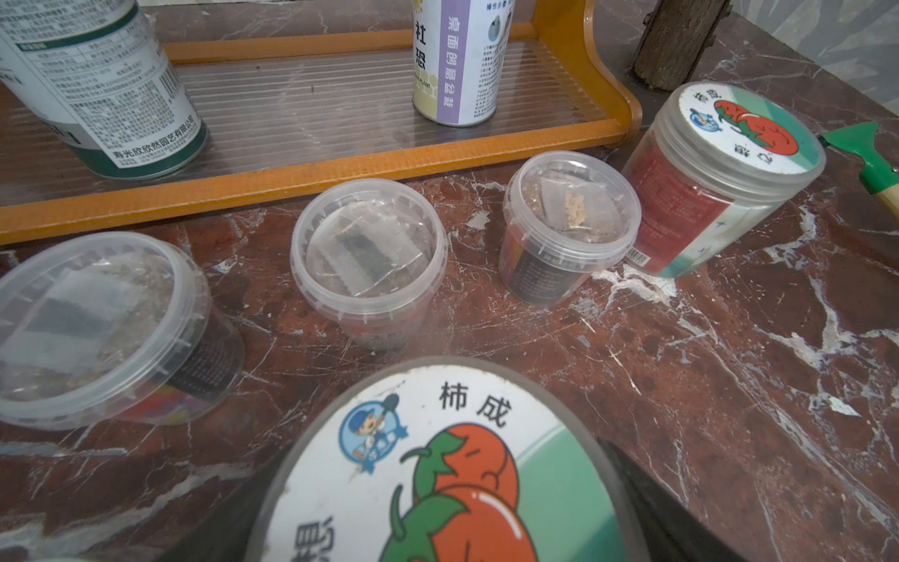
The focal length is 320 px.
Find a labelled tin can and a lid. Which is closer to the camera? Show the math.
Labelled tin can: at (463, 30), depth ≈ 20.8 cm
Lid: at (104, 305), depth ≈ 12.1 cm
Comparison: 12.1 < 20.8
Closer: lid
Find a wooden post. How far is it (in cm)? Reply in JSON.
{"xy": [681, 22], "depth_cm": 30.1}
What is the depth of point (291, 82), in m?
0.296
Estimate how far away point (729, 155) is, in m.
0.159
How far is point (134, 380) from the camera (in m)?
0.106
